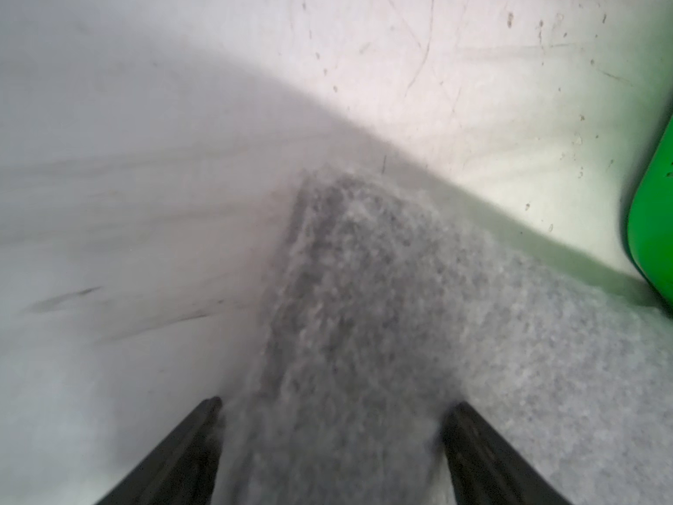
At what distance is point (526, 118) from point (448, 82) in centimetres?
4.4

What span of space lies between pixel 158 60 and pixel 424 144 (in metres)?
0.09

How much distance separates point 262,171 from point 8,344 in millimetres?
79

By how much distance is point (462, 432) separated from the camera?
8.9cm

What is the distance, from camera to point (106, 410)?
8.6 centimetres

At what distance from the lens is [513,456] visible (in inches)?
2.80

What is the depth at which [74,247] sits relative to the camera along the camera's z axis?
0.261 feet

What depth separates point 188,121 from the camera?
8.5 cm

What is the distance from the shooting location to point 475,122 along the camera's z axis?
0.12 metres

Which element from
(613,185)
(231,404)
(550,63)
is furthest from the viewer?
(613,185)

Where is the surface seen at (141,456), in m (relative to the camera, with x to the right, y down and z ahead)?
(-0.059, 0.058, 0.090)

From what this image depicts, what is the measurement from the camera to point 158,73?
0.267 ft

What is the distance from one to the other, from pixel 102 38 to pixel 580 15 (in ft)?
0.63

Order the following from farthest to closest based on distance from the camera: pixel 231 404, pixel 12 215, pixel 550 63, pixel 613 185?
pixel 613 185 → pixel 550 63 → pixel 231 404 → pixel 12 215

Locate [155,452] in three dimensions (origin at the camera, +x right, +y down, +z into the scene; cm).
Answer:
(-4.2, 4.4, 6.9)

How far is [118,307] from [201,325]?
0.02 metres

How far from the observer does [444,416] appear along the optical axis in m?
0.10

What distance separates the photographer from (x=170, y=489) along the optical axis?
0.07 metres

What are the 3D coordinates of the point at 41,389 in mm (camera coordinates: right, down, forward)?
(-79, 34, 80)

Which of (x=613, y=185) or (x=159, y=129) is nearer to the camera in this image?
(x=159, y=129)

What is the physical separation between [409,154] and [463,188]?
2.9cm

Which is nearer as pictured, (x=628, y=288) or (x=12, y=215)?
(x=12, y=215)

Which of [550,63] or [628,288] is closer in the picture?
[550,63]
